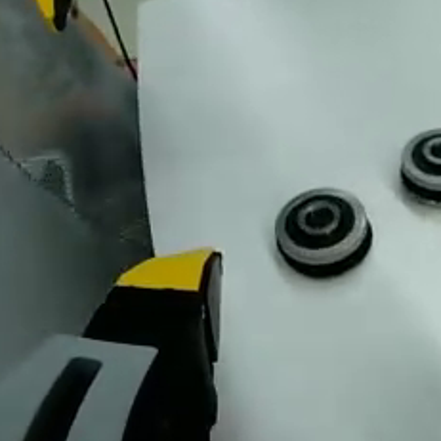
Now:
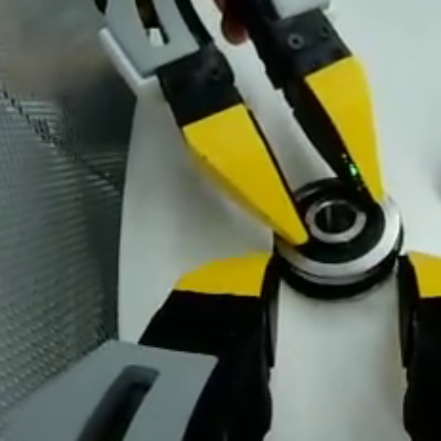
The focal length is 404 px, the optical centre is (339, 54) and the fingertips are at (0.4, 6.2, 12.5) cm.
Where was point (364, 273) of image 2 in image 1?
[346, 254]
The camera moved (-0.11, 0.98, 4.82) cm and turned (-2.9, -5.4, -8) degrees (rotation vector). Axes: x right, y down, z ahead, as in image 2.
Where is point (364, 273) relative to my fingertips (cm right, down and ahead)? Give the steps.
Match in image 1: (346, 254)
Lens distortion: large, but it has little effect on this depth
Without the rotation = (346, 254) rotated by (2.9, 5.4, 8) degrees = (358, 231)
Parallax in y = 231 - 273 = -42 px
Pixels from centre = 231 - 54 = 177 px
Depth = (focal length * move down - pixels from centre * move ahead) / parallax = (404 * 0.98 - 177 * 4.82) / (-42) = (395.92 - 853.14) / (-42) = -457.22 / (-42) = 10.9 cm
Right of the camera ~ 0.8 cm
Down from the camera ~ 6.6 cm
Offset = (right, down, depth) - fingertips = (0.8, 6.6, 10.9) - (0.4, 6.2, 12.5) = (0.4, 0.4, -1.6) cm
Between the fingers? yes
